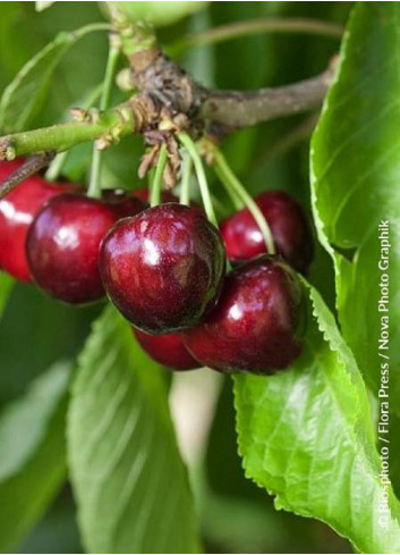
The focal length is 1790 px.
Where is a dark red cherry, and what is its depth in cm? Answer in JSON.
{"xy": [163, 267], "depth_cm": 32.3}
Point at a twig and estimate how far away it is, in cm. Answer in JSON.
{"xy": [265, 102], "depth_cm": 38.9}
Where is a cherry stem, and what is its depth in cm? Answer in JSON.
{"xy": [103, 107], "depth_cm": 35.8}
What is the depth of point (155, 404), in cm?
43.5
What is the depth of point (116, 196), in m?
0.359
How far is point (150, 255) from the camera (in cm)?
32.2
